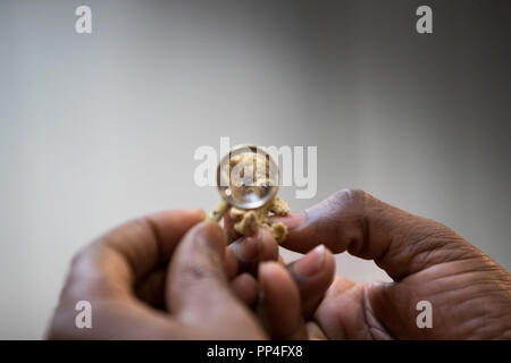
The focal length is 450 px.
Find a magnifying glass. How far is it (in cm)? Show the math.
Location: (245, 179)
Edge pixels: (215, 220), (267, 152)
Size in the image = sqrt((267 - 215)^2 + (220 - 152)^2) = 86 px
Physical size: about 2.9 cm
Distance from the camera = focal length * physical size / size in the image = 450 * 2.9 / 86 = 15.2 cm
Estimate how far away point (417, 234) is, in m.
0.162
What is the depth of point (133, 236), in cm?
12.3
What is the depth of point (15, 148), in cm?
22.3
